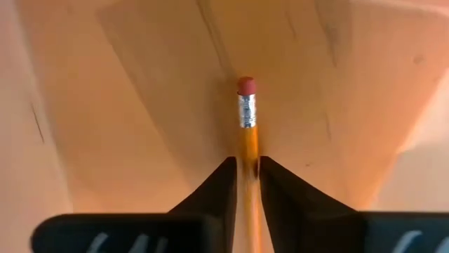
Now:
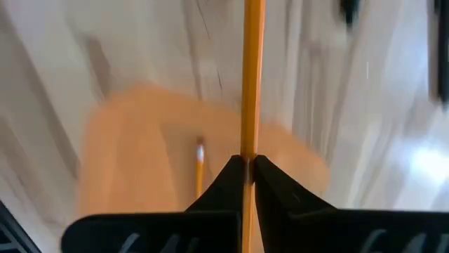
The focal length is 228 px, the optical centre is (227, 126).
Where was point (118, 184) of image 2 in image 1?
hidden
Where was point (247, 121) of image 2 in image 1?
moved
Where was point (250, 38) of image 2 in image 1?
moved
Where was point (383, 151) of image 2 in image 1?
out of view
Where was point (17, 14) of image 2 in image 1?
out of view
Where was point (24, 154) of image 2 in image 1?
out of view
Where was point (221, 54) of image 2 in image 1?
out of view
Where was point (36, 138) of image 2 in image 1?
out of view
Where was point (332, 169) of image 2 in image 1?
out of view
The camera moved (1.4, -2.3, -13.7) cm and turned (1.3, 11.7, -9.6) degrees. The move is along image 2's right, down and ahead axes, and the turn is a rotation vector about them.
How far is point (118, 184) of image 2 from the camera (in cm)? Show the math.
Match in image 1: hidden, so can't triangulate
Depth by eye: about 25.0 cm
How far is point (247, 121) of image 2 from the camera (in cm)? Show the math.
Match in image 1: it moved, so can't triangulate
Depth by eye: about 10.0 cm
